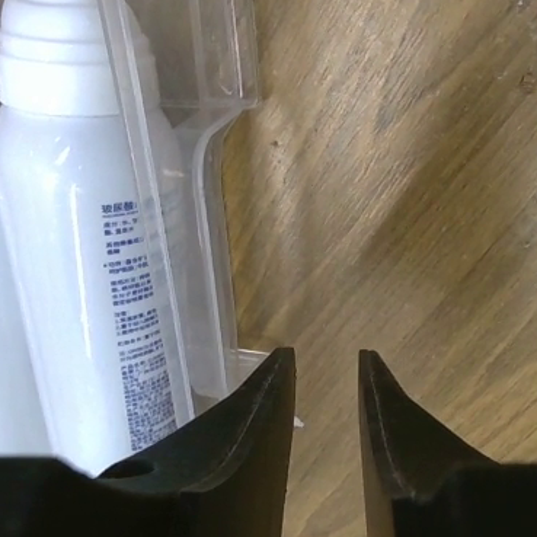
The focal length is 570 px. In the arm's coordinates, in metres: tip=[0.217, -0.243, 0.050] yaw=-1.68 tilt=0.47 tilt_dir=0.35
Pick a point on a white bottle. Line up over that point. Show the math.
White bottle: at (99, 322)
Going straight down, the gripper lands at: (355, 298)
Gap right in the image: about -0.056 m
Gap up in the image: about 0.012 m, ignoring height (the point only appears below the landing spot because of the viewpoint)
Image right, in the arm's axes = (cos(yaw), sin(yaw)) = (cos(-1.68), sin(-1.68)) = (-0.109, -0.994)
Image up, in the arm's axes = (-sin(yaw), cos(yaw)) = (0.994, -0.109)
Move = gap right * image right + gap up * image up = -0.056 * (-0.109, -0.994) + 0.012 * (0.994, -0.109) = (0.018, 0.054) m
Target = tip + move = (0.217, -0.243) + (0.018, 0.054) = (0.235, -0.189) m
Length of the move = sqrt(0.018^2 + 0.054^2) = 0.057 m
Lined up already (within 0.02 m)? 0.057 >= 0.02, so no
